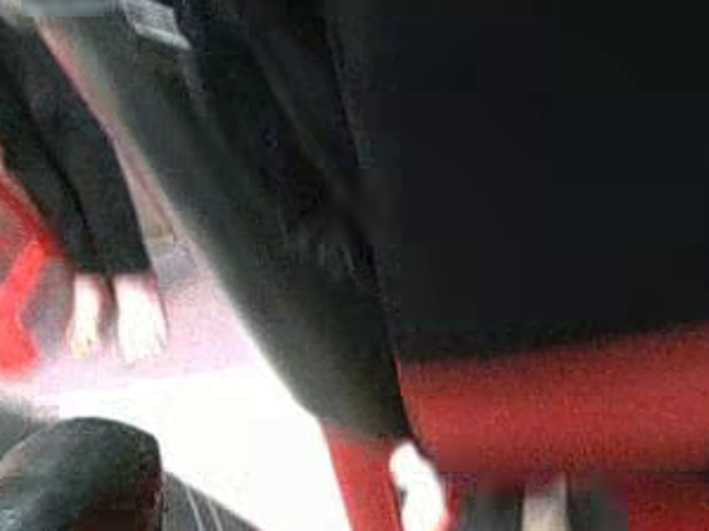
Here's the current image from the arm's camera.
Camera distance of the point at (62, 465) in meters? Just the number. 0.080
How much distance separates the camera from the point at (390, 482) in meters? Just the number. 0.700
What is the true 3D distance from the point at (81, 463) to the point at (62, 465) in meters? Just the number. 0.002
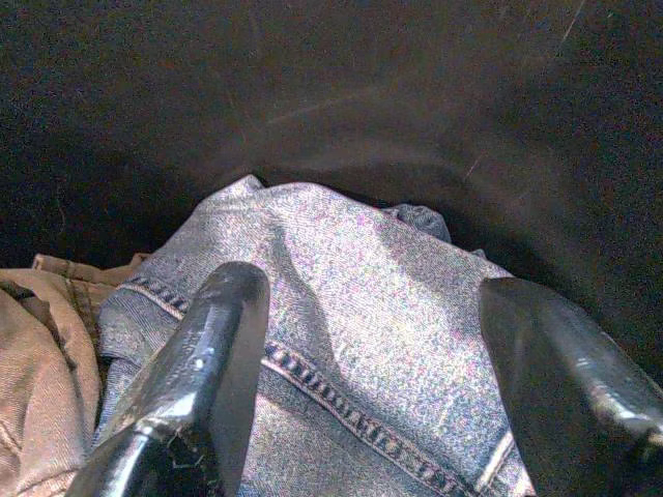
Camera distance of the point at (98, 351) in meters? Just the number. 0.179
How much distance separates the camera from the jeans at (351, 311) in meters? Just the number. 0.211
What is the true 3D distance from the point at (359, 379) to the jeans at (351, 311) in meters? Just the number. 0.033
